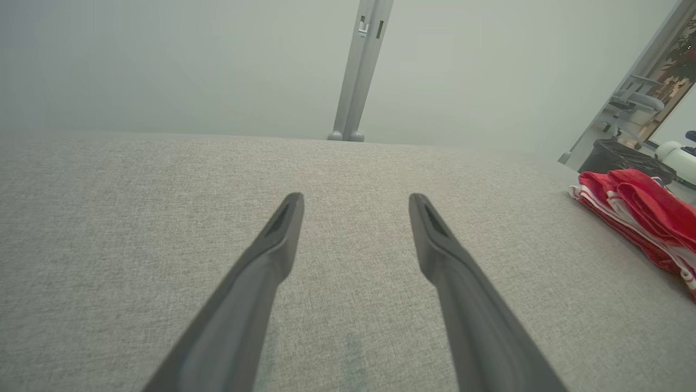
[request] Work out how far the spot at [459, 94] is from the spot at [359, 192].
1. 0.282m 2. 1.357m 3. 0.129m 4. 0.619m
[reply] 4.
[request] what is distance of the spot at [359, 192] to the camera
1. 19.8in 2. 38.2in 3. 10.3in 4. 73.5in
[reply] 3.
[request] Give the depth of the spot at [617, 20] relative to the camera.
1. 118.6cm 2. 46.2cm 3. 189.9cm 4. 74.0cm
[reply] 4.
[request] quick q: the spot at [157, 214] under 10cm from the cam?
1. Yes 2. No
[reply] 2.
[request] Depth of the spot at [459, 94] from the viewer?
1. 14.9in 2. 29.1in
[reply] 2.
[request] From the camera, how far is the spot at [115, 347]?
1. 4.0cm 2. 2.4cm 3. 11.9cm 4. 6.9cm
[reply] 3.
